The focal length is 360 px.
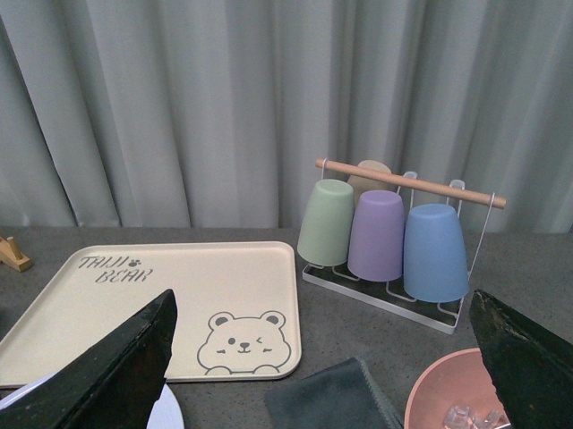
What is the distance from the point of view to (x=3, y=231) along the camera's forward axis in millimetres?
708

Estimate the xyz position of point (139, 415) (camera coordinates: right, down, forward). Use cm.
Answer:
(-3.4, 4.5, 8.1)

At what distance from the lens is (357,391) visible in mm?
377

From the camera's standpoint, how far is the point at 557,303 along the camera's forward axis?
0.510 m

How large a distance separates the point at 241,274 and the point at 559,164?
1.942 ft

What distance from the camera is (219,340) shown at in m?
0.461

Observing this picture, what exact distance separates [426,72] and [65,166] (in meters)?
0.647

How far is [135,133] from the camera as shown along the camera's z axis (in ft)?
1.971

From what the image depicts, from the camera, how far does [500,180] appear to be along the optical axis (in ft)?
2.101

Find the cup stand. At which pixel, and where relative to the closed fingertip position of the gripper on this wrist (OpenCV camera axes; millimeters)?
[385,300], offset (132, 94, 405)

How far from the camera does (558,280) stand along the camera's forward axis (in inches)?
21.85

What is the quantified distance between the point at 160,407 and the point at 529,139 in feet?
2.200

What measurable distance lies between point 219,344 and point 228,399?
7.8cm

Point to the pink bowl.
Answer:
(457, 392)

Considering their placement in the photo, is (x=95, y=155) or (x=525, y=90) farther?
(x=95, y=155)

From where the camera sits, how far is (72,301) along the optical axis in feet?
1.739

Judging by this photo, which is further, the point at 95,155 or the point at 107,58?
the point at 95,155

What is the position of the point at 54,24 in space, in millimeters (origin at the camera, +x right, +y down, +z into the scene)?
(-347, -290, 526)

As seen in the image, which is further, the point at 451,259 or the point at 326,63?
the point at 326,63
